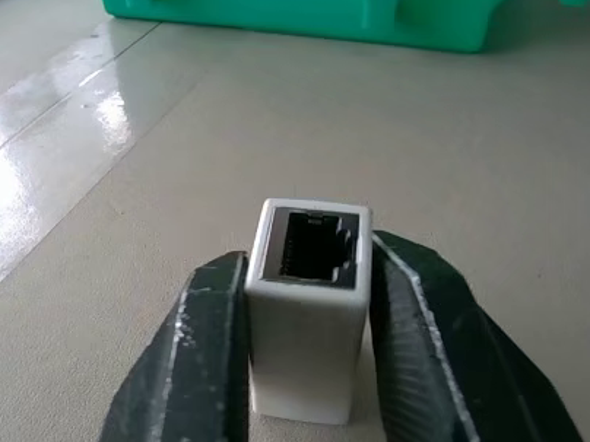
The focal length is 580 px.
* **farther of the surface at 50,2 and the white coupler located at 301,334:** The surface at 50,2.
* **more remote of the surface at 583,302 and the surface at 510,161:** The surface at 510,161.
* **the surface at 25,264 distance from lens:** 13.3 centimetres.
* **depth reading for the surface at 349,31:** 21.2 centimetres.
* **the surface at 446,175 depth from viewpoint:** 15.6 centimetres.
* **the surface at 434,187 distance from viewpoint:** 15.2 centimetres.
